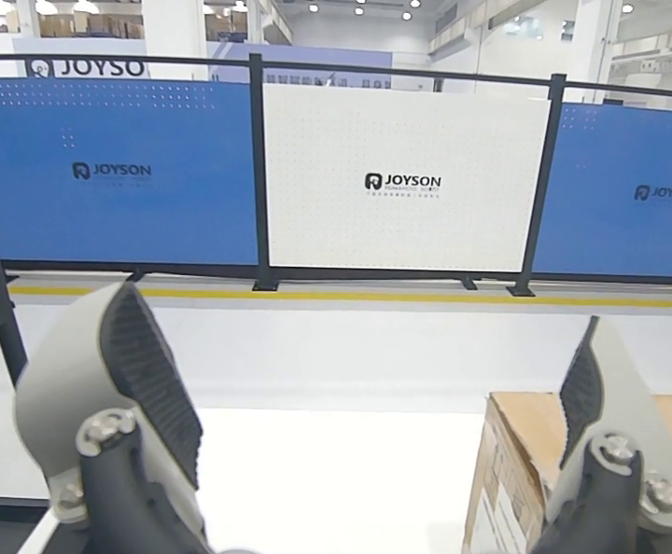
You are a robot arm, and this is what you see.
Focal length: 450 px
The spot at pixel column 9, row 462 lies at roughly 1.199 metres from the camera.
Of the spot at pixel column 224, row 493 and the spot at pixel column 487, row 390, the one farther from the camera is the spot at pixel column 487, row 390.
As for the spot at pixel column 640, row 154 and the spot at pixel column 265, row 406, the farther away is the spot at pixel column 640, row 154.
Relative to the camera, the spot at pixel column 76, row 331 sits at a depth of 0.093 metres.
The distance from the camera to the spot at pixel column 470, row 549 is 0.325 metres.
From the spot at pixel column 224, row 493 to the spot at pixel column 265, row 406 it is 1.154 metres.
